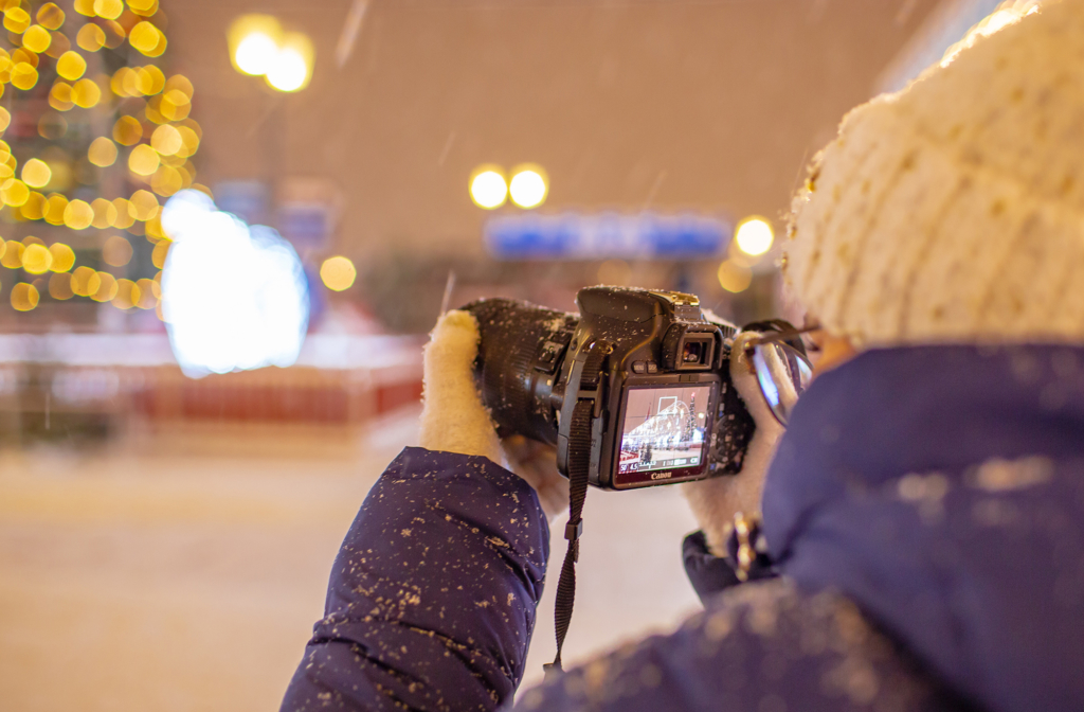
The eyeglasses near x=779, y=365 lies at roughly 37 cm from the camera.
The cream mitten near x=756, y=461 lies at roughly 39 cm from the camera.
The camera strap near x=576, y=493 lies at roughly 35 cm from the camera.
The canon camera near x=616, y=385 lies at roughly 35 cm from the camera.
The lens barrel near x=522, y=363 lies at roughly 39 cm from the camera.
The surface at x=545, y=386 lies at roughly 37 cm from the camera.
